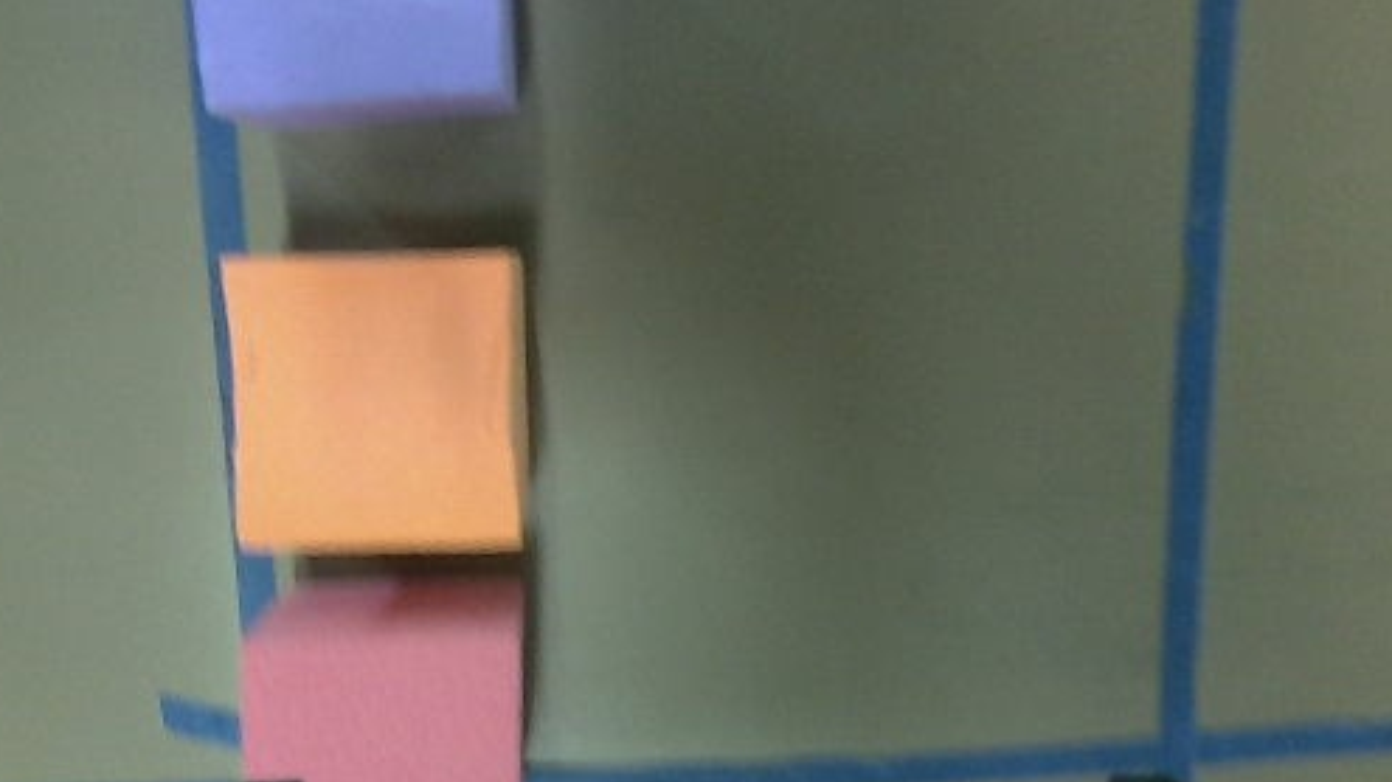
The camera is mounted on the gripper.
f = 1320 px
I need the width of the orange block. Give it in millimetres.
61 mm

Depth to the orange block, please. Give it in millimetres.
274 mm

